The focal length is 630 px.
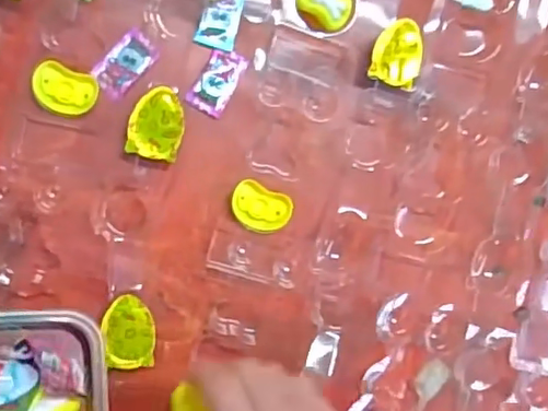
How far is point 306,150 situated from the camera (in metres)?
0.50

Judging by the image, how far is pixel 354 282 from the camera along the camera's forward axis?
0.49 m

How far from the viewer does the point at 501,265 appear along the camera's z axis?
0.53 meters

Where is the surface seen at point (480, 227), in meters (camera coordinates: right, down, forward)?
(0.166, 0.018, 0.528)

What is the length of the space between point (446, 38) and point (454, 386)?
282 millimetres

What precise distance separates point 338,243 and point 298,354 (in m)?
0.09

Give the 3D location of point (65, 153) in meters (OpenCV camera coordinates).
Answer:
(-0.154, -0.038, 0.453)

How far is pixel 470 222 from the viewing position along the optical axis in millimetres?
529

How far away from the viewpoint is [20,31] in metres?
0.44

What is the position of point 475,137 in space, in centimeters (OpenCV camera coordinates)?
(16.1, -5.5, 52.6)

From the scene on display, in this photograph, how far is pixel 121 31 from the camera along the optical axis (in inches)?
18.45

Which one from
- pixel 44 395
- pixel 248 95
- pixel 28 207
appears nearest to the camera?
pixel 44 395

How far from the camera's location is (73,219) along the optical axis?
0.45 metres

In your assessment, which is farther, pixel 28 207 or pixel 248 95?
pixel 248 95

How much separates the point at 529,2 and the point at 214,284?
336 mm

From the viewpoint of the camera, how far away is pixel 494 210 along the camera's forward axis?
0.53 m

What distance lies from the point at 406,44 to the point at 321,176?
4.83 inches

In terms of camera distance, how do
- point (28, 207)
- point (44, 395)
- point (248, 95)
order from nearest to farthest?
1. point (44, 395)
2. point (28, 207)
3. point (248, 95)

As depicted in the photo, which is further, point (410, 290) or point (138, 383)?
point (410, 290)

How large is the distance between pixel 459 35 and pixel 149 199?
0.929 feet

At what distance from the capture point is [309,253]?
494 millimetres

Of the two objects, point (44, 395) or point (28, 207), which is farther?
point (28, 207)

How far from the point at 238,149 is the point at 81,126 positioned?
121 millimetres
